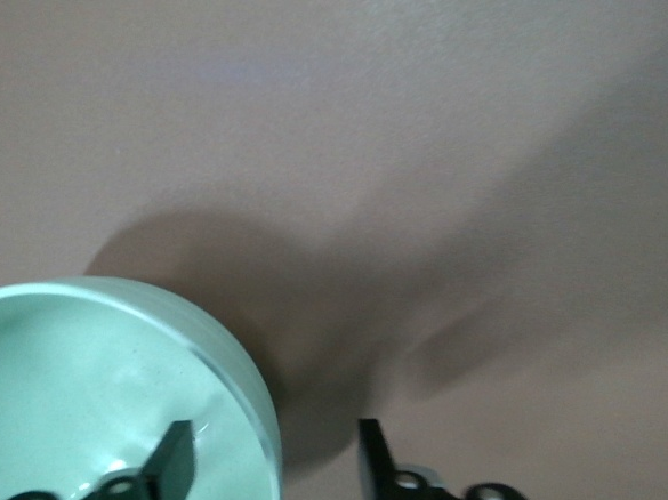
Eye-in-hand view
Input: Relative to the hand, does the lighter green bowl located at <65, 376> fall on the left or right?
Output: left
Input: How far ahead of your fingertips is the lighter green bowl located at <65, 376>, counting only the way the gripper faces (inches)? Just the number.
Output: 0.5
